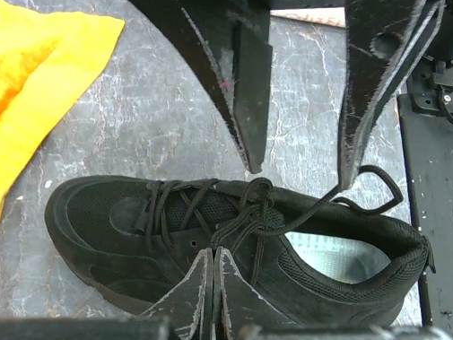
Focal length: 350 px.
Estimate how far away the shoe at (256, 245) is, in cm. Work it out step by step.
Actual size ≈ 25.1 cm
Opposite edges: (55, 245), (429, 245)
Size in the image = 429 − 55 = 374 px
Distance = focal length × actual size ÷ size in the image = 350 × 25.1 ÷ 374 = 23.5 cm
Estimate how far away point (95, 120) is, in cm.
36.2
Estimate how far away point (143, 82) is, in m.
0.39
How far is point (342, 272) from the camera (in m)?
0.26
